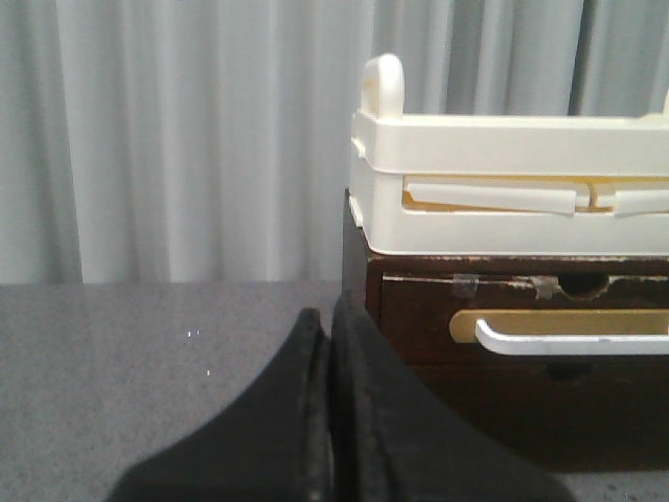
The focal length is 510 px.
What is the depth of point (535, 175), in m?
0.39
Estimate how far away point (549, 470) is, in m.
0.46
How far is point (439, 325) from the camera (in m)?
0.41
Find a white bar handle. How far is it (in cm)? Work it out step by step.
Position in the image: (382, 94)
Edges: (382, 54), (382, 117)
Apparent span = 117 - 54 = 63 px
Physical span ≈ 5.0 cm
Depth = focal length · physical span / apparent span = 510 · 5.0 / 63 = 40.5 cm
